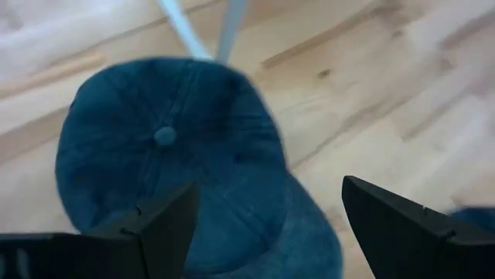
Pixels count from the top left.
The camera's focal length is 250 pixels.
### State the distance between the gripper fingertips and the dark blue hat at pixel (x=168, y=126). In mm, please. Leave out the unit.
136

